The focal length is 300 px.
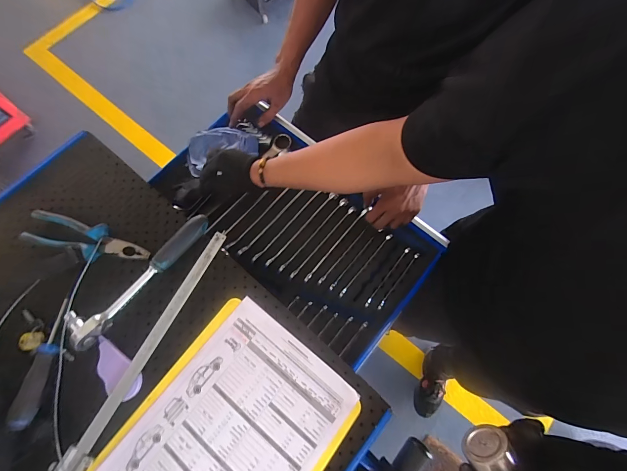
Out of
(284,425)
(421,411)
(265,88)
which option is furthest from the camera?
(421,411)

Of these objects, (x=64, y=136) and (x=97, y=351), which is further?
(x=64, y=136)

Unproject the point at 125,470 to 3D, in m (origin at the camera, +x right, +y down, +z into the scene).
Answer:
(-0.239, 0.299, 0.381)

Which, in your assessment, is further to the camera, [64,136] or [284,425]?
[64,136]

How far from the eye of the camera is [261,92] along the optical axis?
0.635 meters

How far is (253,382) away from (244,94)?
1.814ft

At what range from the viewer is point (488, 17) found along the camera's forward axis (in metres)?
0.395

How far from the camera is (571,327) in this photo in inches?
19.89

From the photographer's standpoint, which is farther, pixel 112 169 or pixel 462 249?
pixel 462 249

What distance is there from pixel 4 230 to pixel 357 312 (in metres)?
0.612

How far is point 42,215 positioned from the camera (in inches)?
18.44

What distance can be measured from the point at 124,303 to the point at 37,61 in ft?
7.654

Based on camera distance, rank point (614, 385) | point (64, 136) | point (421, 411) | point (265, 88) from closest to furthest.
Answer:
point (614, 385) < point (265, 88) < point (421, 411) < point (64, 136)

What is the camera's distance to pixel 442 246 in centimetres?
60.4

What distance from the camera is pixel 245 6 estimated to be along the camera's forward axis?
2150 millimetres

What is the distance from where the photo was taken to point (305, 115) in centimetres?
81.6

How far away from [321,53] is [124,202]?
53.7cm

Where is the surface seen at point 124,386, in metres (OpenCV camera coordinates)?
(-0.250, 0.200, 0.397)

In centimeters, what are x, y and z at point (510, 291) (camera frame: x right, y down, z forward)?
(36.5, 10.3, 55.4)

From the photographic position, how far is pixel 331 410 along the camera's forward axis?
15.70 inches

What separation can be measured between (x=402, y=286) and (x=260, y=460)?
1.260 feet

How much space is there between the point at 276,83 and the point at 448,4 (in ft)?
1.175

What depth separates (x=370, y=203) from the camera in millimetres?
622
